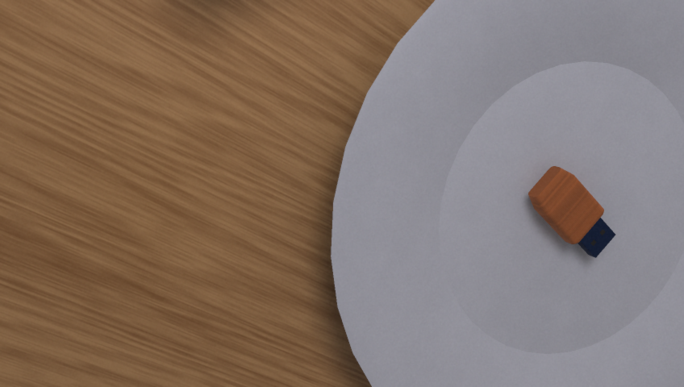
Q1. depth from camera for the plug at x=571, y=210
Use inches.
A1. 8.1 in

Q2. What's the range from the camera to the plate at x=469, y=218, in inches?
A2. 8.0 in

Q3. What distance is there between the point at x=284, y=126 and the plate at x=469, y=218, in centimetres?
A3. 7.5 cm

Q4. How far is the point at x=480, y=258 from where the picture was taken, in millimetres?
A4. 208 mm

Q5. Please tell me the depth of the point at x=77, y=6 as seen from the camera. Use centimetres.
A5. 16.1 cm

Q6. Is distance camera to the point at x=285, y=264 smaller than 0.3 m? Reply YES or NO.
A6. YES

